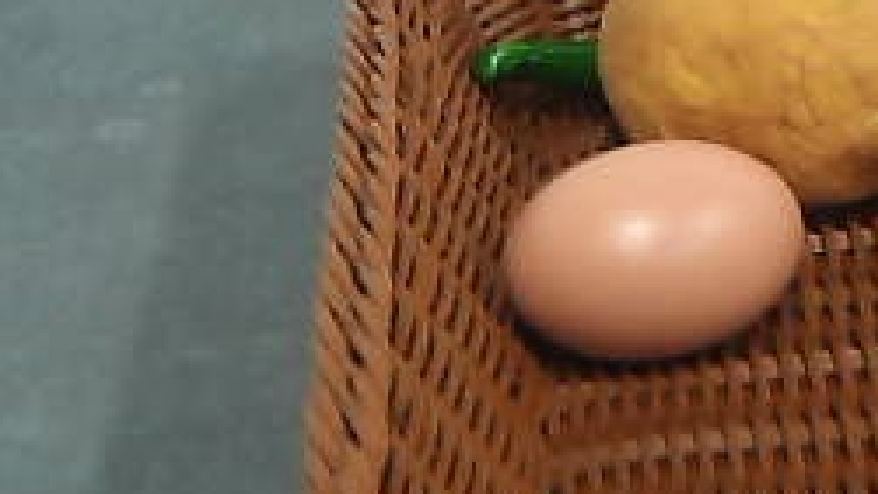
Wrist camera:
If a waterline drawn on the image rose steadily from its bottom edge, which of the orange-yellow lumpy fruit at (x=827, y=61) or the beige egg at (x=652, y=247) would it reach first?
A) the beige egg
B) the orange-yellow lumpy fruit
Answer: A)
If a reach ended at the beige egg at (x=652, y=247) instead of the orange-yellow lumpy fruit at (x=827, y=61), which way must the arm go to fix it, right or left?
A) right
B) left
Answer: A)
